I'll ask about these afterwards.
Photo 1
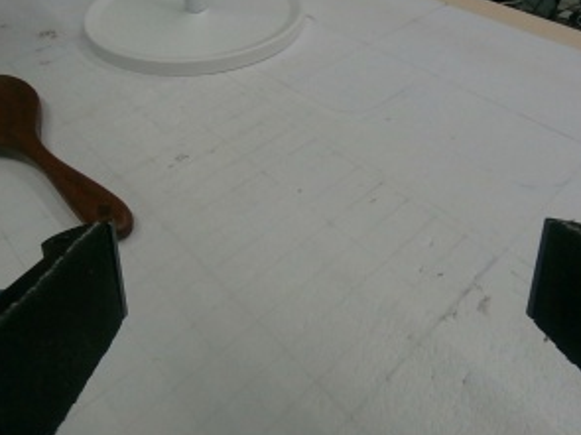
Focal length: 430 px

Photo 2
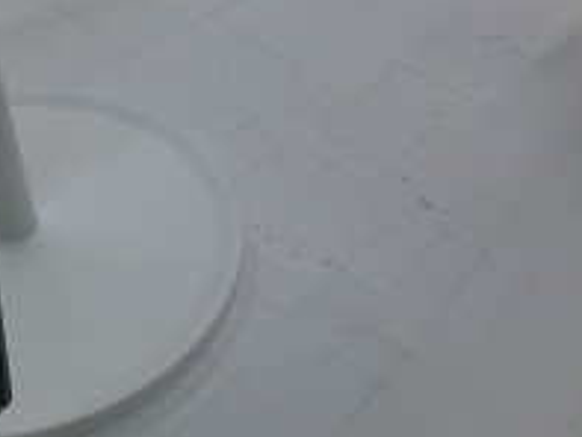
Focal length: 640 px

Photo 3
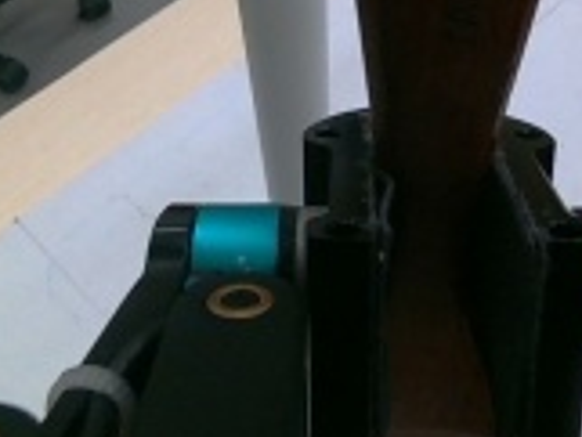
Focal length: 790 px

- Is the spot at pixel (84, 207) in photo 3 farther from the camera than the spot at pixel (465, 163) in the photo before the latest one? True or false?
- true
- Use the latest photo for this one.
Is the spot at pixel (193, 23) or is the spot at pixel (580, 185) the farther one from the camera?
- the spot at pixel (193, 23)
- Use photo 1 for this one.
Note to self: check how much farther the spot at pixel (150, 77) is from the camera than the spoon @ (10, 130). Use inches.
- around 3 inches
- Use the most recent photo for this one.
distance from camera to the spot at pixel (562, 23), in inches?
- around 22 inches
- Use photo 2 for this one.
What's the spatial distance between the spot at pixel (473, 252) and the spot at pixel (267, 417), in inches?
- around 6 inches
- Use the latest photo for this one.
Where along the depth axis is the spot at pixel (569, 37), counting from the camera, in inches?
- around 22 inches
